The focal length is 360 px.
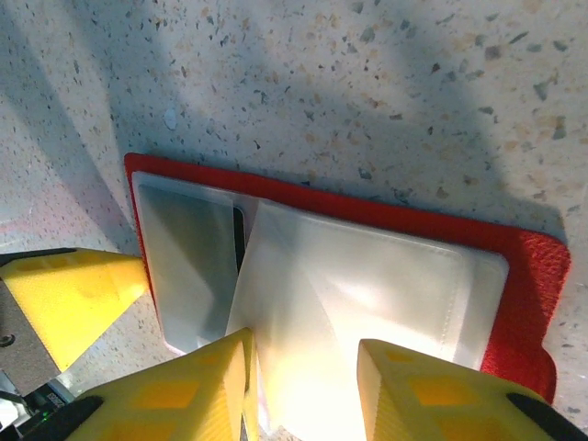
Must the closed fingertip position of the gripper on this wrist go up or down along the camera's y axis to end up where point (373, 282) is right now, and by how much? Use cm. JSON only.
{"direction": "up", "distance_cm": 1.8}

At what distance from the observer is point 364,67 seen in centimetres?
9.2

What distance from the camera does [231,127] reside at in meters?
0.12

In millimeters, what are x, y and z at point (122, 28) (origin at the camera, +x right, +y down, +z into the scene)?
(-66, -75, 137)

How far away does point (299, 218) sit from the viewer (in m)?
0.11

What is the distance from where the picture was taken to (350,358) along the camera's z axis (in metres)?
0.12

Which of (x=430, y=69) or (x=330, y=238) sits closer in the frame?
(x=430, y=69)

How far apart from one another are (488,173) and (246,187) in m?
0.07

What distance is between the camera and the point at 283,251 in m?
0.12

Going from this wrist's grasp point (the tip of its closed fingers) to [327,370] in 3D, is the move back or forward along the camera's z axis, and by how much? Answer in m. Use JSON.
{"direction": "forward", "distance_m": 0.031}

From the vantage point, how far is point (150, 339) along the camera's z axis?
0.695 feet

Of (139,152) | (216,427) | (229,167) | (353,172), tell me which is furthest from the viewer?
(139,152)

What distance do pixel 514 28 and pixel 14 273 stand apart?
0.18m

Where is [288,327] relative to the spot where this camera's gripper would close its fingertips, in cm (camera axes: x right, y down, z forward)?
(-0.4, 0.2, 3.3)

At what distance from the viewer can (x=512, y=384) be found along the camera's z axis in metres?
0.07

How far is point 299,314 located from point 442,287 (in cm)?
4.8

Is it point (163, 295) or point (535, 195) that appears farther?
point (163, 295)

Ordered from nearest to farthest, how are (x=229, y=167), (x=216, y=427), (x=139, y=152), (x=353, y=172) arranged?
(x=216, y=427) → (x=353, y=172) → (x=229, y=167) → (x=139, y=152)

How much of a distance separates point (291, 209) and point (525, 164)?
6.4cm

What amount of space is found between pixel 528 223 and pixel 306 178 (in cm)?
6.1

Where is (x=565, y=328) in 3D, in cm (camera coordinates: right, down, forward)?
(6.5, 2.5, 8.5)

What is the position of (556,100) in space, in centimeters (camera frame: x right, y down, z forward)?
(5.3, -2.5, 7.3)

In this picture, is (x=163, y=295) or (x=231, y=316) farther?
(x=163, y=295)

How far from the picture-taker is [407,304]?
0.10 meters

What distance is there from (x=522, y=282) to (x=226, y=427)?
0.08 metres

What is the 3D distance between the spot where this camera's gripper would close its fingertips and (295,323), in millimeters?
31

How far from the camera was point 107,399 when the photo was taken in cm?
6.3
